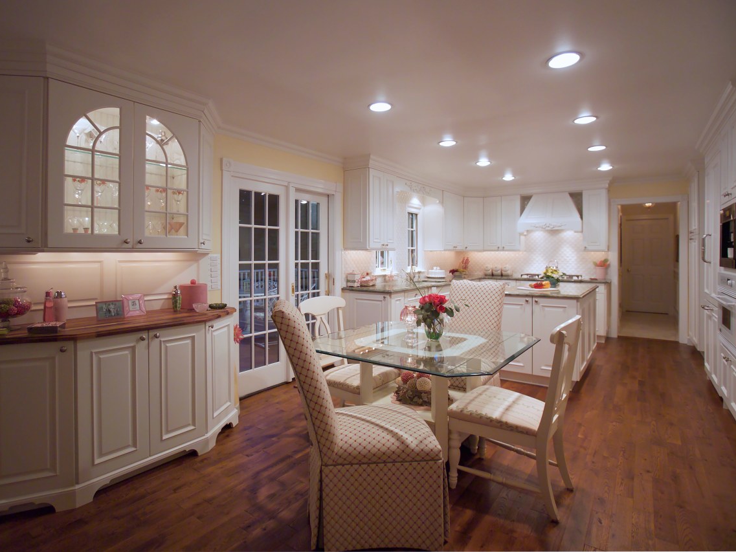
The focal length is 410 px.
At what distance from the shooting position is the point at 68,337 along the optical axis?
6.88 ft

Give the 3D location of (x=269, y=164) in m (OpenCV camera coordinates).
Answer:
(-0.97, -1.09, 3.98)

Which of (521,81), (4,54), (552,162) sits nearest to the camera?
(4,54)

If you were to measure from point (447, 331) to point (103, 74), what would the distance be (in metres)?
2.82

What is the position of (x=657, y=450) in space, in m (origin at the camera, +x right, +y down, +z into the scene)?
(1.94, 1.17, 2.79)

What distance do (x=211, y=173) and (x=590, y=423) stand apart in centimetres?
359

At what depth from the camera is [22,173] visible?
219cm

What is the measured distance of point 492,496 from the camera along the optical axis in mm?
2270

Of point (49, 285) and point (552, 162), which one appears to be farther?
point (552, 162)

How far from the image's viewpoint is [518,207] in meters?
7.12

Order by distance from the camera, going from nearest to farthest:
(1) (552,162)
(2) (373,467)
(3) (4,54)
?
1. (2) (373,467)
2. (3) (4,54)
3. (1) (552,162)

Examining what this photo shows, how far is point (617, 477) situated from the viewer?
245cm

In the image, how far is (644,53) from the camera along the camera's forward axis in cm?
238

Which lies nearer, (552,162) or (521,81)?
(521,81)

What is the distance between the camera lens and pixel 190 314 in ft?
9.05

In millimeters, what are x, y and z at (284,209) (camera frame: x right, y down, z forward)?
(-854, -672, 4132)

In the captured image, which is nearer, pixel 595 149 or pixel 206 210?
pixel 206 210

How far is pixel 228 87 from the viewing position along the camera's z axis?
279 centimetres

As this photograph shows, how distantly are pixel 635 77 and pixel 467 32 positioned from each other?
136cm

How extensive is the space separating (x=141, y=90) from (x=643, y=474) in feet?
12.9

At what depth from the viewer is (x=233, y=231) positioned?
363 cm

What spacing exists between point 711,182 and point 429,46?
3.49 m

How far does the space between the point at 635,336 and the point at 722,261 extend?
389 cm
